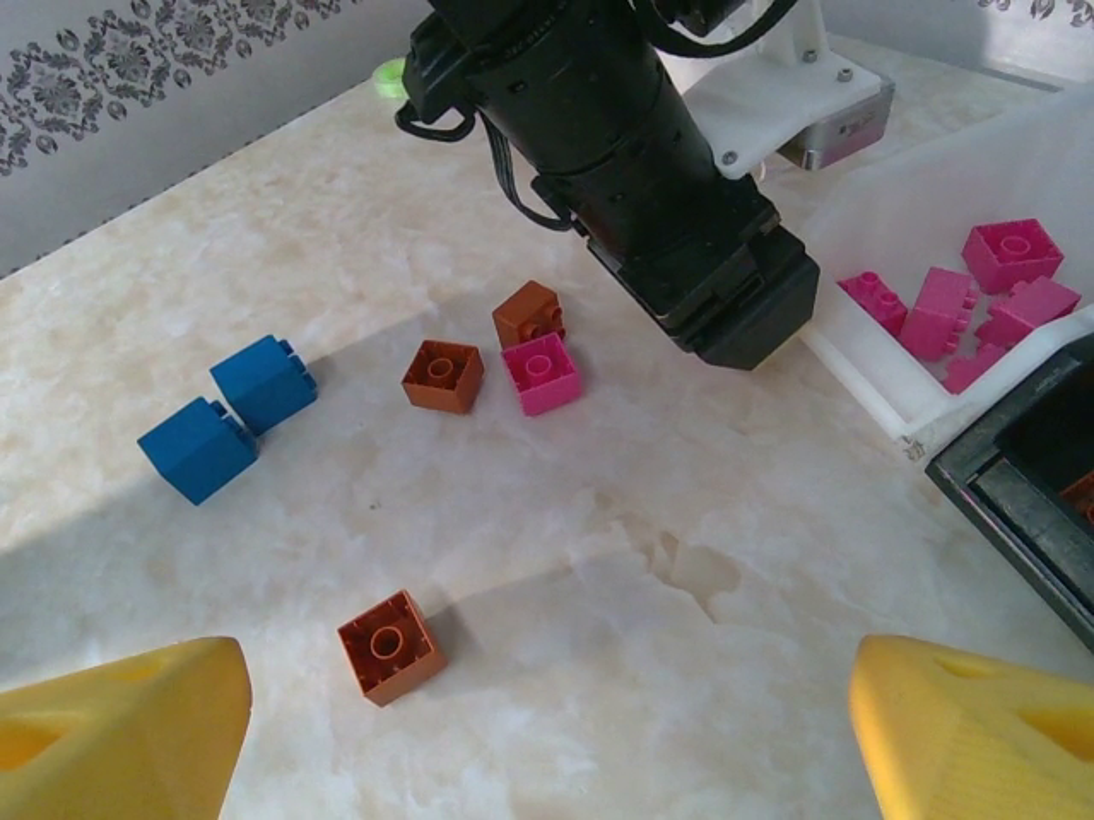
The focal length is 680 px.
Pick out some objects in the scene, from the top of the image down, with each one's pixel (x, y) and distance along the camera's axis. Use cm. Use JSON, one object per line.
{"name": "white plastic bin", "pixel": [898, 217], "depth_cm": 32.8}
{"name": "pink toy brick", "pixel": [1002, 255], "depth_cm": 33.8}
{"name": "pink toy brick", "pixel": [869, 291], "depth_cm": 33.7}
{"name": "pink toy brick", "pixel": [1029, 306], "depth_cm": 30.5}
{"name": "brown toy brick", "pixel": [534, 311], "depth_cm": 35.2}
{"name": "pink toy brick", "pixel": [941, 313], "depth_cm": 30.9}
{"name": "pink toy brick", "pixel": [961, 371], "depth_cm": 28.9}
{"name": "brown toy brick", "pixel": [441, 376], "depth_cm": 34.7}
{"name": "pink toy brick", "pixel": [546, 378], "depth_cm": 34.1}
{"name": "blue toy brick", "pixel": [265, 383], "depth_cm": 35.1}
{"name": "blue toy brick", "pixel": [200, 448], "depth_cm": 33.0}
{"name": "brown toy brick", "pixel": [390, 648], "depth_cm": 27.5}

